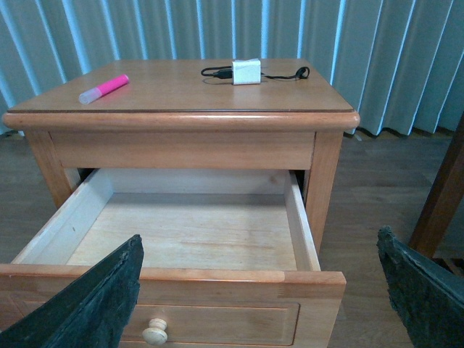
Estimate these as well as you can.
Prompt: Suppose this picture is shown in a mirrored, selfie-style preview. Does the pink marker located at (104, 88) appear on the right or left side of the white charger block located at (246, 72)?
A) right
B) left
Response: A

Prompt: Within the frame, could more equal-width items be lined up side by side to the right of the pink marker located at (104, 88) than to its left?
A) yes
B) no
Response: A

